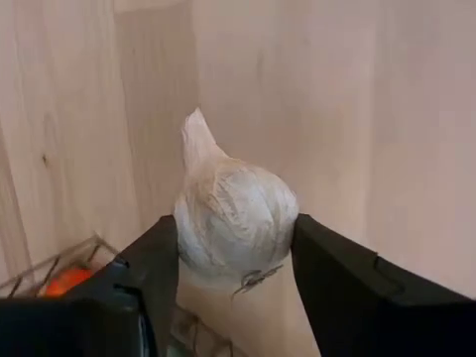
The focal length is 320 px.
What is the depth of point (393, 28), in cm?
15.8
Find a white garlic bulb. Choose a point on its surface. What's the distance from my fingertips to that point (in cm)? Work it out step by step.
Where the fingertips would meet: at (233, 233), depth ≈ 10.9 cm
White garlic bulb: at (236, 212), depth ≈ 9.7 cm
Forward = object depth - fingertip depth = 9.7 - 10.9 = -1.2 cm
Right of the fingertips ≈ 0.0 cm
Down from the fingertips ≈ -0.8 cm
Straight-line distance = √(forward² + right² + down²) = √((-1.2)² + 0.0² + (-0.8)²) = 1.4 cm
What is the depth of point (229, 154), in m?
0.19
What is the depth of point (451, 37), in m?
0.15
